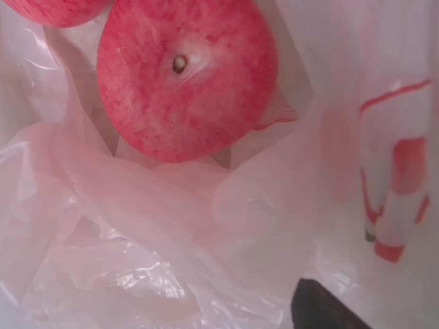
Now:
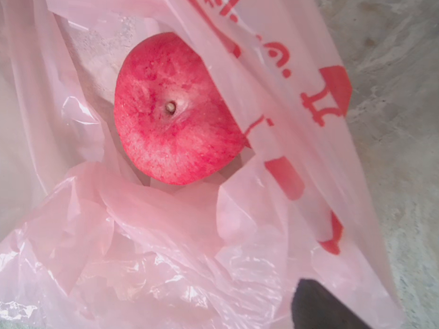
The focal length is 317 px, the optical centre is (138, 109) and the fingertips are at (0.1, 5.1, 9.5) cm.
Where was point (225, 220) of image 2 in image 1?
[226, 207]
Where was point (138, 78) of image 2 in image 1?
[149, 15]
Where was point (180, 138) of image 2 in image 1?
[194, 105]
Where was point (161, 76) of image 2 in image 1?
[181, 17]
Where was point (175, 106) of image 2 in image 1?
[186, 62]
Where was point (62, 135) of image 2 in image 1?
[10, 79]
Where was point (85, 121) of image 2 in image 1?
[42, 65]
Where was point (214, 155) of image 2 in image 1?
[229, 132]
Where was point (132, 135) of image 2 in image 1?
[127, 92]
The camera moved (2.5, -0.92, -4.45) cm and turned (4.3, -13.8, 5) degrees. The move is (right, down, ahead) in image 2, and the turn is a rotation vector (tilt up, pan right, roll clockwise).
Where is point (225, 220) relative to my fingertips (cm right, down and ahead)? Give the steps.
Same point in image 1: (226, 207)
Lens distortion: small
With the camera's turn undone = (226, 207) rotated by (-4.3, 13.8, -5) degrees = (331, 233)
Shift in x = 331 - 225 = 106 px
Pixels from centre = 331 - 138 = 193 px
Depth = (focal length · move right - pixels from centre · move ahead) / shift = (317 · 2.5 - 193 · (-4.45)) / 106 = (792.5 - (-858.85)) / 106 = 1651.35 / 106 = 15.6 cm
Right of the camera ≈ 4.3 cm
Down from the camera ≈ 5.1 cm
From the fingertips = (right, down, depth) - fingertips = (4.3, 5.1, 15.6) - (0.1, 5.1, 9.5) = (4.2, 0.0, 6.1) cm
Between the fingers? no
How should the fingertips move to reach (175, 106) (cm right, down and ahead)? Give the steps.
Same point in image 1: (186, 62)
Lens distortion: small
With the camera's turn undone = (186, 62) rotated by (-4.3, 13.8, -5) degrees = (264, 76)
Shift in x = 264 - 175 = 89 px
Pixels from centre = 264 - 138 = 126 px
Depth = (focal length · move right - pixels from centre · move ahead) / shift = (317 · 2.5 - 126 · (-4.45)) / 89 = (792.5 - (-560.7)) / 89 = 1353.2 / 89 = 15.2 cm
Right of the camera = (x - centre x) · depth / focal length = (175 - 138) · 15.2 / 317 = 1.8 cm
Down from the camera = (y - centre y) · depth / focal length = (106 - 109) · 15.2 / 317 = -0.1 cm
From the fingertips = (right, down, depth) - fingertips = (1.8, -0.1, 15.2) - (0.1, 5.1, 9.5) = (1.7, -5.2, 5.7) cm
Between the fingers? no
